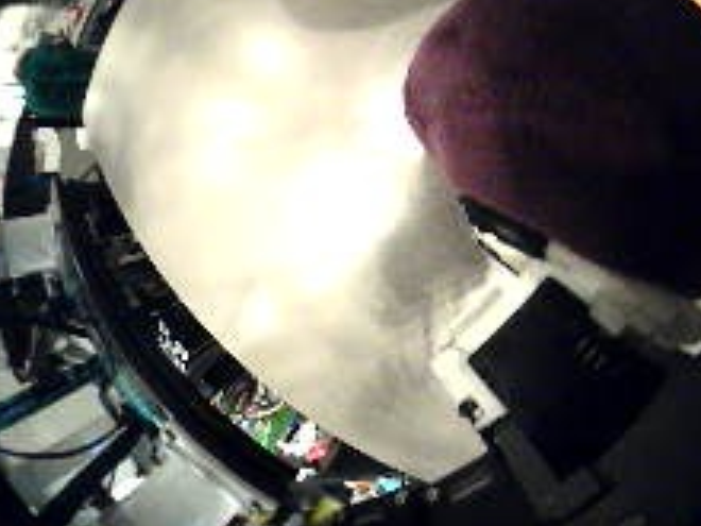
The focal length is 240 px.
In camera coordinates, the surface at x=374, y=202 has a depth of 119 millimetres.
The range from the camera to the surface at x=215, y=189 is 153 millimetres.
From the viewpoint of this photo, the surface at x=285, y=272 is 150 millimetres away.
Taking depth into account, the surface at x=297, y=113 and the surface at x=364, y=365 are 158 millimetres apart.
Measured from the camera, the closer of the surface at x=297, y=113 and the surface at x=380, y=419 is the surface at x=297, y=113.
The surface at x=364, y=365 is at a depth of 151 millimetres.
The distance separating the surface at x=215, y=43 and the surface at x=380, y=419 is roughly 310 millimetres.
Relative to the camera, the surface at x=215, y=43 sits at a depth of 122 millimetres.
